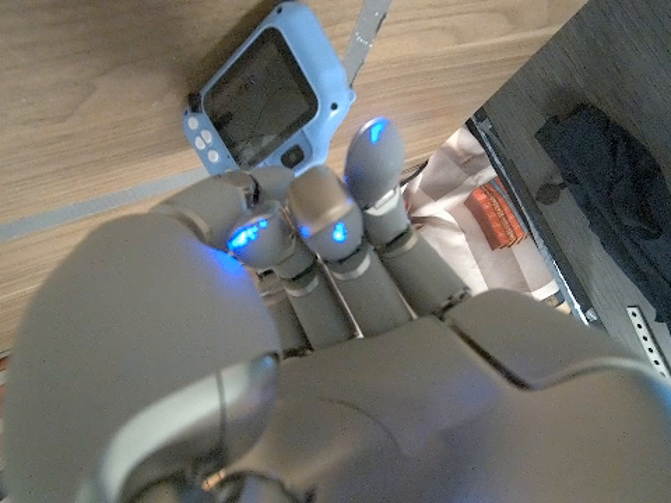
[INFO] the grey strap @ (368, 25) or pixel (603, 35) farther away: Pixel (603, 35).
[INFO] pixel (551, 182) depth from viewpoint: 1.98 m.
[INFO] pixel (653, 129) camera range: 1.46 m.
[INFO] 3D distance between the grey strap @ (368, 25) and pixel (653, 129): 1.85 m.
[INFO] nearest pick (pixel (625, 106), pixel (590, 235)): Pixel (625, 106).
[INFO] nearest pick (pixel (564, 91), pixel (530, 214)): Pixel (564, 91).
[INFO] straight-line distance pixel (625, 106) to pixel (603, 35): 0.29 m.
